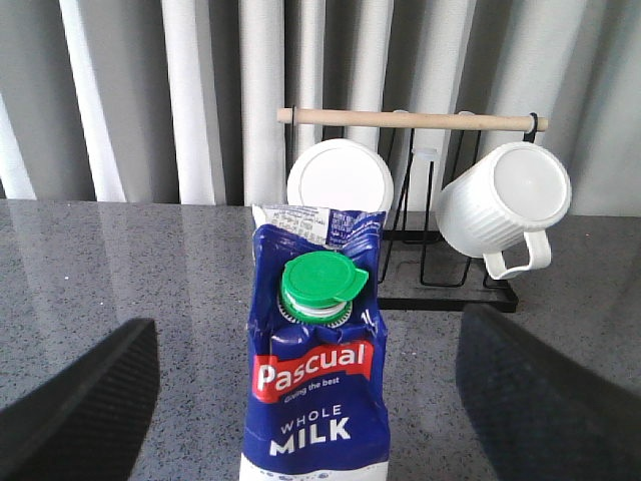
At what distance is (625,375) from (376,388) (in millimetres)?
324

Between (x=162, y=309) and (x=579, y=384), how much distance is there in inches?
17.12

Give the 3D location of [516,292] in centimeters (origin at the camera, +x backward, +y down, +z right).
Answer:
(-51.9, 7.7, 20.5)

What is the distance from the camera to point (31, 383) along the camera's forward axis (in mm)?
383

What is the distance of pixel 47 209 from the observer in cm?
61.3

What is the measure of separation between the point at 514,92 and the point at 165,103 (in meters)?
0.42

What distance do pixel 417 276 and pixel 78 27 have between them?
17.37 inches

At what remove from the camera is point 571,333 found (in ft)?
1.53

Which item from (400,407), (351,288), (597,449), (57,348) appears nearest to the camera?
(597,449)

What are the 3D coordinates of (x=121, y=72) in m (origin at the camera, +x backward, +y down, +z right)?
(-0.558, -0.164, -0.225)

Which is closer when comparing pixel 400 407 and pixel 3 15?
pixel 400 407

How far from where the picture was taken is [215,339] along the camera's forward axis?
0.43m

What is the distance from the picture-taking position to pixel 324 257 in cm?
20.6

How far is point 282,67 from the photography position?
1.748 ft

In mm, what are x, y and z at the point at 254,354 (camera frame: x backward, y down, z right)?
(-186, 51, -25)

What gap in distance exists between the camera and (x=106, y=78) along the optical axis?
1.809 ft

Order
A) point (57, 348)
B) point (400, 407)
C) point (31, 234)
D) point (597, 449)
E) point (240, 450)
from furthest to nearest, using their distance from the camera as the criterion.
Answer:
point (31, 234)
point (57, 348)
point (400, 407)
point (240, 450)
point (597, 449)

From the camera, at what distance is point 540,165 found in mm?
400

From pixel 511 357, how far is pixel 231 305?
1.337ft

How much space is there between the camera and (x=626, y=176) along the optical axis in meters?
0.65

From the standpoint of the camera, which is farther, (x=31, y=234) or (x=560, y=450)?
(x=31, y=234)

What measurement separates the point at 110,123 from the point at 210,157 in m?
0.12

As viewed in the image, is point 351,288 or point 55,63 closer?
point 351,288
